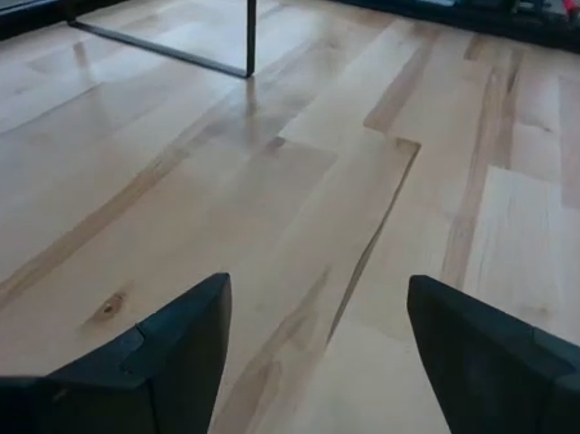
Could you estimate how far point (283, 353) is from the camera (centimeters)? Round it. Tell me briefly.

Point (283, 353) sits about 16 centimeters away.

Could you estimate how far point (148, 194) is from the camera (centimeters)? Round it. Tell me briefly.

Point (148, 194) sits about 22 centimeters away.

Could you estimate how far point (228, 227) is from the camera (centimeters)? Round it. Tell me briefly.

Point (228, 227) sits about 21 centimeters away.

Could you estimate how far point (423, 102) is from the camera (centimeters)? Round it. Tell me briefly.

Point (423, 102) sits about 33 centimeters away.

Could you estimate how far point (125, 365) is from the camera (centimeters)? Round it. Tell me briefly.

Point (125, 365) sits about 6 centimeters away.

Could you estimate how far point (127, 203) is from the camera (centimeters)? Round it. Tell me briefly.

Point (127, 203) sits about 22 centimeters away.

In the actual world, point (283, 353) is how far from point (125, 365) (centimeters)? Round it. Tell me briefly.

~11 centimeters

